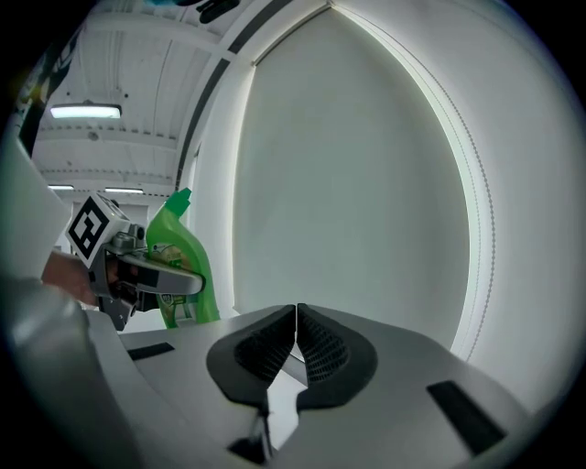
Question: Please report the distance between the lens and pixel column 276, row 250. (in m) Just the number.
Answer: 0.431

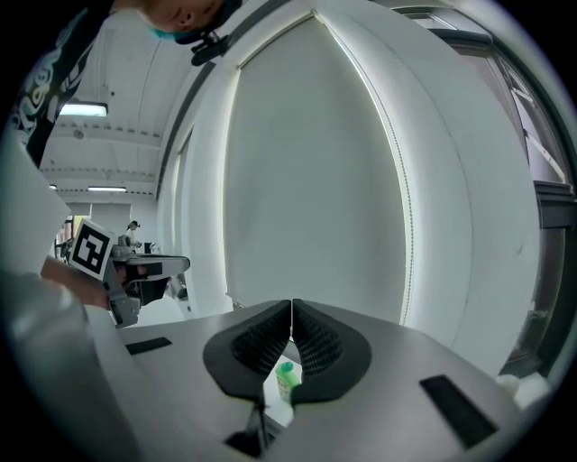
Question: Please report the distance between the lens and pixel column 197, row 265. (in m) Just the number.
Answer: 0.631

